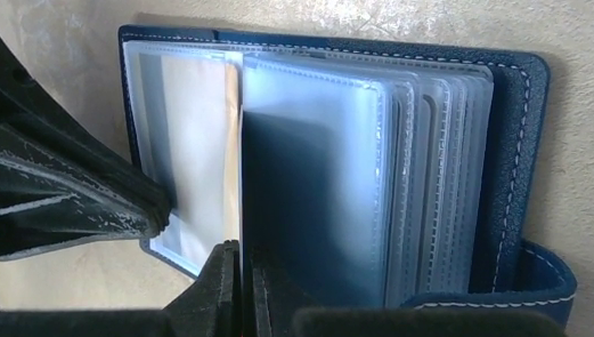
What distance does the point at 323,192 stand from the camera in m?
0.128

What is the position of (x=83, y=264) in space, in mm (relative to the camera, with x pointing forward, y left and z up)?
(287, 127, -57)

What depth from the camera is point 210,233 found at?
191mm

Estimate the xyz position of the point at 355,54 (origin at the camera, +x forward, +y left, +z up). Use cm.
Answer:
(13.6, -1.6, 3.1)

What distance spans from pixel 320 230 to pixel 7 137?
124 mm

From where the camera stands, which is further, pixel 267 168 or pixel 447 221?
pixel 267 168

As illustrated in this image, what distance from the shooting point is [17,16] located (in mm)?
273

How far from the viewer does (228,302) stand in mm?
92

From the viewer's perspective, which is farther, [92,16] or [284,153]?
[92,16]

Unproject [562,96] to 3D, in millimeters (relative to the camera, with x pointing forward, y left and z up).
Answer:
(110, -56, 15)

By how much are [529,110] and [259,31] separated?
0.084 meters

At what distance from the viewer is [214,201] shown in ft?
0.600

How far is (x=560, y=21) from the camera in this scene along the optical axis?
0.348 feet

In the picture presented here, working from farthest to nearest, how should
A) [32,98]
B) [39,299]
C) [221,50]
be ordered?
1. [39,299]
2. [32,98]
3. [221,50]

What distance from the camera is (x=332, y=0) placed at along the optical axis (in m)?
0.139

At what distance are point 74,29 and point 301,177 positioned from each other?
16.6cm

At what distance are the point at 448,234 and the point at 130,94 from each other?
0.140m

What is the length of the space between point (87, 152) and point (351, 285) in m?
0.119

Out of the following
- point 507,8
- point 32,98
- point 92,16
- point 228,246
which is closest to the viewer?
point 507,8

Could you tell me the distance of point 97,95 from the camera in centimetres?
23.3

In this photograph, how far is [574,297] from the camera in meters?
0.108

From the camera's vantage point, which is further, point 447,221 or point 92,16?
point 92,16

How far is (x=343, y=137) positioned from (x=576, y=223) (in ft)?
0.176
